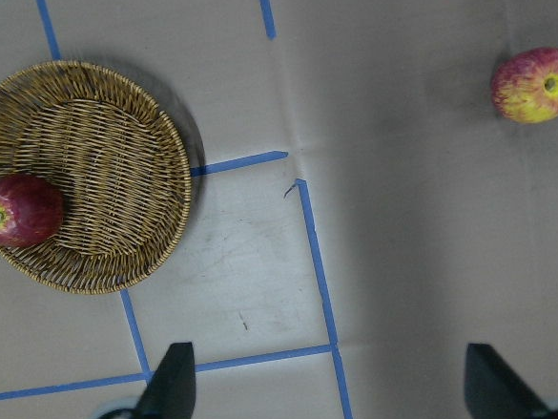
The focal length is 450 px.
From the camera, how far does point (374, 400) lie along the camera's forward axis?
537mm

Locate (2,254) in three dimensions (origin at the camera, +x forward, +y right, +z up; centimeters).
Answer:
(49.9, -30.6, -5.0)

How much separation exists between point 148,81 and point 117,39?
0.052 meters

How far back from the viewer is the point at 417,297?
1.658 ft

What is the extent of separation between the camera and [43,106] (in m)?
0.485

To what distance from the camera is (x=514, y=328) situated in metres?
0.507

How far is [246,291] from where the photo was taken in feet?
1.706

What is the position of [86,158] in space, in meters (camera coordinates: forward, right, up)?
(0.495, -0.212, 0.056)

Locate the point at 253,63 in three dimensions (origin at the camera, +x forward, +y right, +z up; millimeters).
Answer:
(465, -27, 152)

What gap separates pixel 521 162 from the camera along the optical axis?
46.5 cm

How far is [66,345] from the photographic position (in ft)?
1.817

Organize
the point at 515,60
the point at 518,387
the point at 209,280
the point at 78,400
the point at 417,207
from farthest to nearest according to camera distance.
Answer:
the point at 78,400, the point at 209,280, the point at 417,207, the point at 515,60, the point at 518,387

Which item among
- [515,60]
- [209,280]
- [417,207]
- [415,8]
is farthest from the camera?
[209,280]

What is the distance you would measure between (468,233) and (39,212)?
0.456m

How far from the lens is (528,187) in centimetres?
47.0

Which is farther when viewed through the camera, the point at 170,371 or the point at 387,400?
the point at 387,400

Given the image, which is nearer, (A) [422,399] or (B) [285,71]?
(B) [285,71]

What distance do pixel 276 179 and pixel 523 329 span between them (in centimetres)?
33.3

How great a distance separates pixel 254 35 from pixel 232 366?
37.9cm

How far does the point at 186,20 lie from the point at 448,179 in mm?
322

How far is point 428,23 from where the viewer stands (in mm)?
442

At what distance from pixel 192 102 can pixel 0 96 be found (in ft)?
0.651

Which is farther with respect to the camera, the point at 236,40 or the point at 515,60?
the point at 236,40
